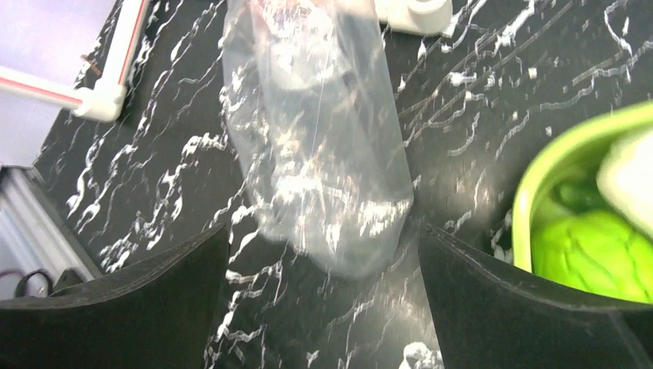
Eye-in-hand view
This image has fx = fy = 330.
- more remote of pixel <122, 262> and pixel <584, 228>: Pixel <122, 262>
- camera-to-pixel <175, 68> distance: 40.7cm
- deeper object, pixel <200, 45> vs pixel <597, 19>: Pixel <200, 45>
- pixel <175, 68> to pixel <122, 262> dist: 25.3cm
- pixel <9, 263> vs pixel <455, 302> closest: Pixel <455, 302>
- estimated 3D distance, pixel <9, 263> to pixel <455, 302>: 67.3cm
